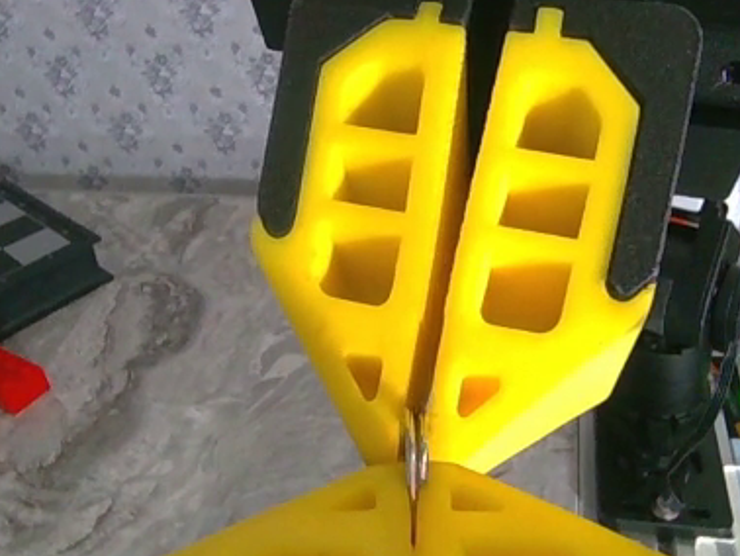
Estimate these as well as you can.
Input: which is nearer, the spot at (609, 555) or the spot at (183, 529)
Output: spot at (609, 555)
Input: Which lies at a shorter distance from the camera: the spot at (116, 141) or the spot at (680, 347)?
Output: spot at (680, 347)
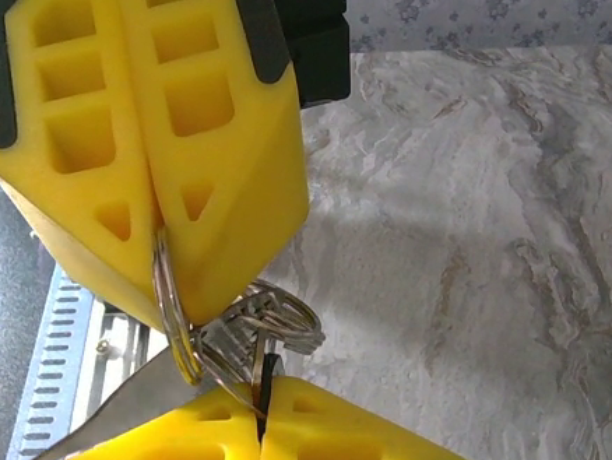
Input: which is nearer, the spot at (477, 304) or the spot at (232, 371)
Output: spot at (232, 371)
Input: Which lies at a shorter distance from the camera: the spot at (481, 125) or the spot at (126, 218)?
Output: spot at (126, 218)
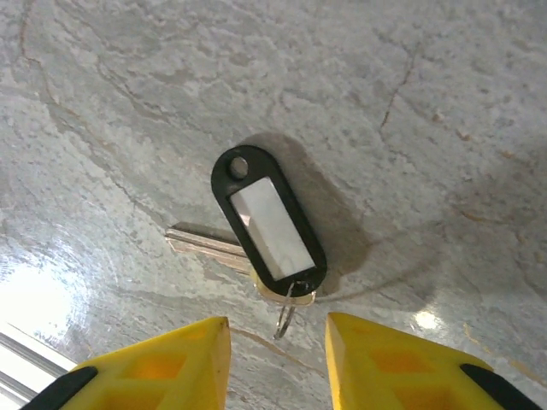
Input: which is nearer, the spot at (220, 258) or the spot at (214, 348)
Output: spot at (214, 348)
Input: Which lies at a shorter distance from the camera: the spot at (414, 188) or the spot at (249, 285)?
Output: spot at (414, 188)
